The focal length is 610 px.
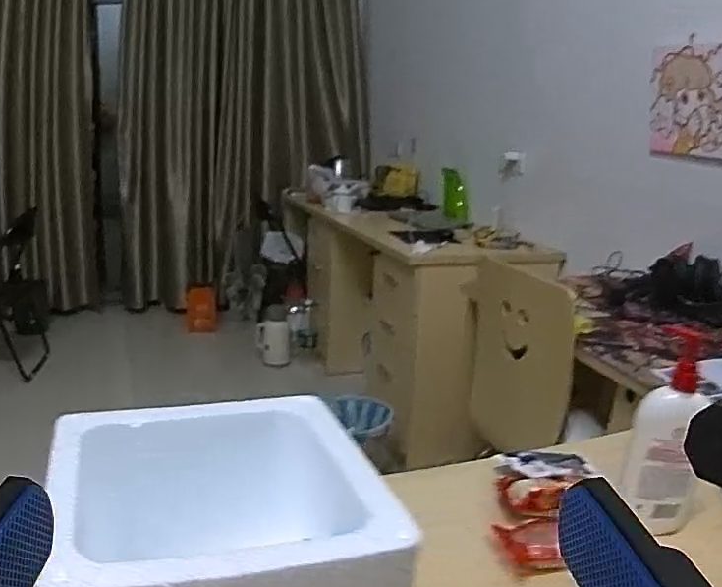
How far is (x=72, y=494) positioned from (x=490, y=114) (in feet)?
7.602

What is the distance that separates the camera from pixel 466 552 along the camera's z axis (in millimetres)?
488

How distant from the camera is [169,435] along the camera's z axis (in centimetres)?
36.7

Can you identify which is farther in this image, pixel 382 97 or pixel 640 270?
pixel 382 97

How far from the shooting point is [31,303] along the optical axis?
2836 mm

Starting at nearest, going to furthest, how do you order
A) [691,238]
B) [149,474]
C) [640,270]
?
[149,474]
[691,238]
[640,270]

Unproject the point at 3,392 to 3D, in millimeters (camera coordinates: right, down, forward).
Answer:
(-1553, 434, 2289)

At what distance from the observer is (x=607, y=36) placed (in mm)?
1631

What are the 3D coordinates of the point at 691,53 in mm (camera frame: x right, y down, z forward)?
(874, -621, 1325)

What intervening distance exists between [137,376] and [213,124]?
161.7cm

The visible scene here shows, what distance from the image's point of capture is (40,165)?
10.335 ft

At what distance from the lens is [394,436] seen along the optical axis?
6.667ft

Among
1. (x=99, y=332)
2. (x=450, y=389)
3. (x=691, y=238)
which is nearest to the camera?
(x=691, y=238)

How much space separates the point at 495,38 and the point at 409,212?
858mm

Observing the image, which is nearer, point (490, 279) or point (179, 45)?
point (490, 279)

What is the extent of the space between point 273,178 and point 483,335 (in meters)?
2.550

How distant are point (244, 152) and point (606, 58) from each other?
7.703 feet

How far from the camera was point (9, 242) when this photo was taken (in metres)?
2.273

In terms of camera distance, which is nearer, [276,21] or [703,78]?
[703,78]

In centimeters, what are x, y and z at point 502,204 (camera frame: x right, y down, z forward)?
(55.4, -34.7, 230.3)

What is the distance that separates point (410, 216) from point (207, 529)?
7.276 ft

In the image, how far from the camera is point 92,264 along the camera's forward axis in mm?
3441

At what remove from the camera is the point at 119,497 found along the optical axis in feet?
1.182
